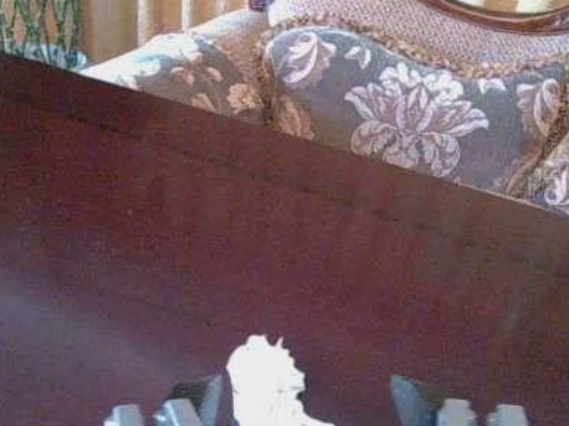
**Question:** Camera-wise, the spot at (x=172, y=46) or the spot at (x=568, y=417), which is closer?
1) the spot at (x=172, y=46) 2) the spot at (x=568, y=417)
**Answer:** 2) the spot at (x=568, y=417)

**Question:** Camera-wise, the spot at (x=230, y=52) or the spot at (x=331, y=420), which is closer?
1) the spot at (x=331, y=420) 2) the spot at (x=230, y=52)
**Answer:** 1) the spot at (x=331, y=420)

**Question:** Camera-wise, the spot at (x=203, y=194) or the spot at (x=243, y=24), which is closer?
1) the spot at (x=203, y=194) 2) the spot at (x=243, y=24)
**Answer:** 1) the spot at (x=203, y=194)

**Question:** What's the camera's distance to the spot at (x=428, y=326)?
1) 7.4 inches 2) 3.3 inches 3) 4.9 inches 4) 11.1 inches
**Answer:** 4) 11.1 inches

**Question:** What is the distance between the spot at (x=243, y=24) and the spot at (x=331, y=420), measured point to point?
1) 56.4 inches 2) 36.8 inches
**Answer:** 1) 56.4 inches

